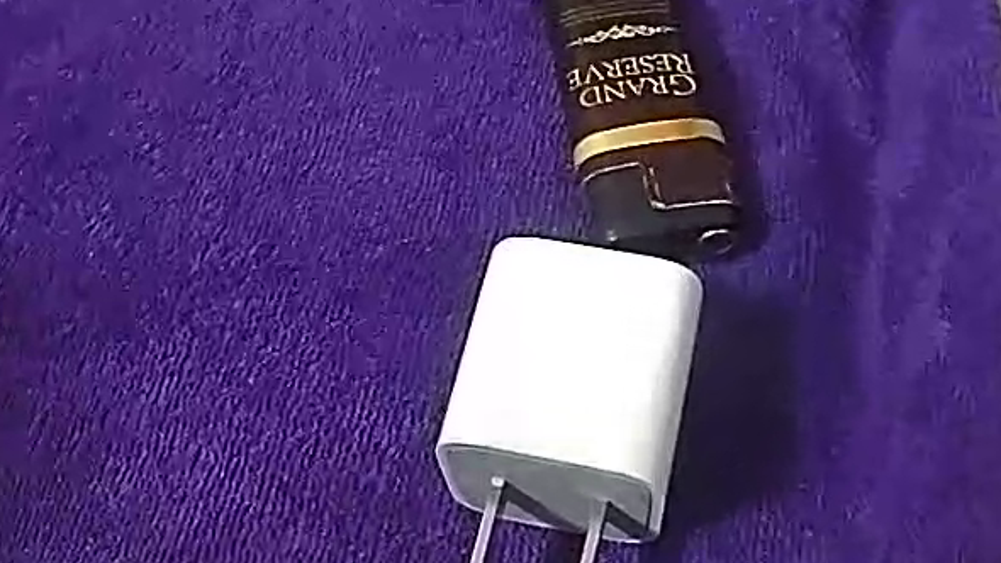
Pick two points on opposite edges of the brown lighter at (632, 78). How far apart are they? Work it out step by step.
Physical span ≈ 2.2 cm
Edges: (561, 93), (698, 65)
Apparent span = √((698 - 561)² + (93 - 65)²) = 140 px
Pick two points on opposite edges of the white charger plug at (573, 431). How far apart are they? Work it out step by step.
Physical span ≈ 2.6 cm
Edges: (446, 408), (673, 450)
Apparent span = √((673 - 446)² + (450 - 408)²) = 231 px
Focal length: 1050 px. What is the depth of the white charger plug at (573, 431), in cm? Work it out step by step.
Depth = focal length × physical span / apparent span = 1050 × 2.6 / 231 = 11.8 cm
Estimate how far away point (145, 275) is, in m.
0.16
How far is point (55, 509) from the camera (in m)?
0.15
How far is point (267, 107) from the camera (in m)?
0.18
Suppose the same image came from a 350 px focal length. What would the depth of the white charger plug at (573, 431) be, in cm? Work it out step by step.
Depth = focal length × physical span / apparent span = 350 × 2.6 / 231 = 3.9 cm
